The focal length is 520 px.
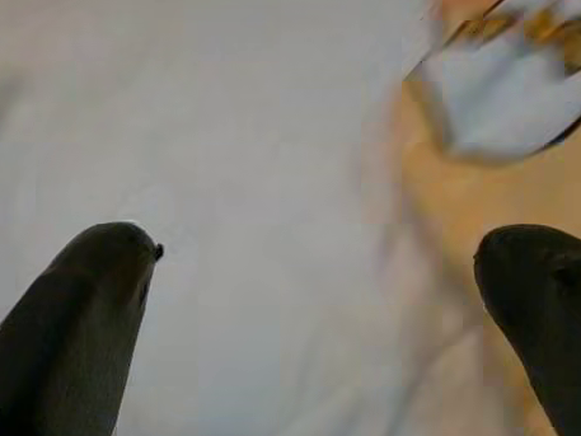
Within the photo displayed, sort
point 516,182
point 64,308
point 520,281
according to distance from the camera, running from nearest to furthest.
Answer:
point 64,308 < point 520,281 < point 516,182

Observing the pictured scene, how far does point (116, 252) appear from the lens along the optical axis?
3.42 inches

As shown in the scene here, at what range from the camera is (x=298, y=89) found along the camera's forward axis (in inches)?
15.21

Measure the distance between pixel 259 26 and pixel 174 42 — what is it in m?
0.079

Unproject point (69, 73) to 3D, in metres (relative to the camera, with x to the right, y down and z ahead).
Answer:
(-0.190, -0.124, 0.429)

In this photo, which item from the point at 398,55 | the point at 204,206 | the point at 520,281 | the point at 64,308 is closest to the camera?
the point at 64,308

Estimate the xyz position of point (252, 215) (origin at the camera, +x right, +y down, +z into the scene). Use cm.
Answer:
(-2.3, -0.1, 30.3)

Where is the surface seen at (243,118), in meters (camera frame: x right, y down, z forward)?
(-0.034, -0.071, 0.367)

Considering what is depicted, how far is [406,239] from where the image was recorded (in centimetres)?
28.0

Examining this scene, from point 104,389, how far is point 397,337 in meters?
0.193

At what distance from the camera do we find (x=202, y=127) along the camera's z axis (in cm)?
36.4

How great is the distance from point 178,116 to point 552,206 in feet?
0.831

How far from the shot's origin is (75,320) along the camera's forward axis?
6.7 cm

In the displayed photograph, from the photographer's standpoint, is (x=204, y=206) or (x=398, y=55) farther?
(x=398, y=55)

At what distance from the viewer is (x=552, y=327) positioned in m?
0.081

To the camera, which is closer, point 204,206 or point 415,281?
point 415,281

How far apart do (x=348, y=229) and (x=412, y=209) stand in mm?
39

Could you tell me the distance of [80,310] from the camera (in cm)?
6.9

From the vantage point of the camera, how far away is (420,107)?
0.317m

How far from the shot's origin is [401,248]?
0.909 ft

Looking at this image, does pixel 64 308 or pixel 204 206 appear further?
pixel 204 206
